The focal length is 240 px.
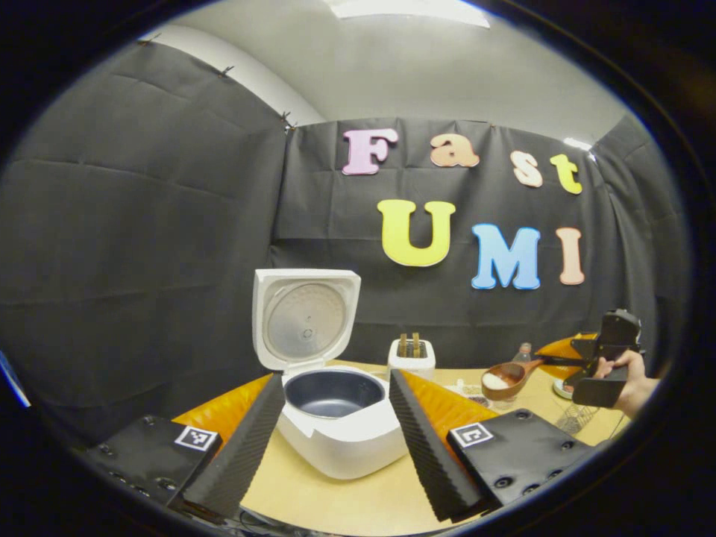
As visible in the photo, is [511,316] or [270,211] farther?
[270,211]

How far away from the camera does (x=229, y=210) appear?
0.877 meters

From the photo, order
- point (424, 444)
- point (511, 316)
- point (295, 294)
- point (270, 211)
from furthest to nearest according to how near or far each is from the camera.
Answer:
point (270, 211) → point (511, 316) → point (295, 294) → point (424, 444)

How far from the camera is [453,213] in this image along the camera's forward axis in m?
0.995

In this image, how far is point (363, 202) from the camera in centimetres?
108.8

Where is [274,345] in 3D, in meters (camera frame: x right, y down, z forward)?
(-0.184, 0.196, 0.481)

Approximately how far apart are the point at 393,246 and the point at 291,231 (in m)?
0.509

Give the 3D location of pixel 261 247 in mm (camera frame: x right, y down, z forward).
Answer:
(-465, -115, 1081)

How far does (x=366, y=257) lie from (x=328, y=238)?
21.0cm

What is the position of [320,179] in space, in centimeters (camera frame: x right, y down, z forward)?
(-18.8, -53.0, 115.4)

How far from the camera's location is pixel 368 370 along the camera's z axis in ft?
2.908

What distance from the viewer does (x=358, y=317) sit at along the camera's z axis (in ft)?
3.370

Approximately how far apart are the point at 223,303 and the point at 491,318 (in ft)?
3.768

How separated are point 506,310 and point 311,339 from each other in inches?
33.89

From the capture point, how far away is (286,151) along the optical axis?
122.2cm

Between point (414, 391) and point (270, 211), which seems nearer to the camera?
point (414, 391)

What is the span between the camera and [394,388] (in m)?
0.134

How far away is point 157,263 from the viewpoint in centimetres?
57.2

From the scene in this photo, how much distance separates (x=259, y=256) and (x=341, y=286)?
2.252 feet

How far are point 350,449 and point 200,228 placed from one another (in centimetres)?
90.1

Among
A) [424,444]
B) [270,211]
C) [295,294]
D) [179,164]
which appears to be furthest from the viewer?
[270,211]

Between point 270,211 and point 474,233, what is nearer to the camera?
point 474,233

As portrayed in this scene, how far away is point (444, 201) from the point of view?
3.298ft
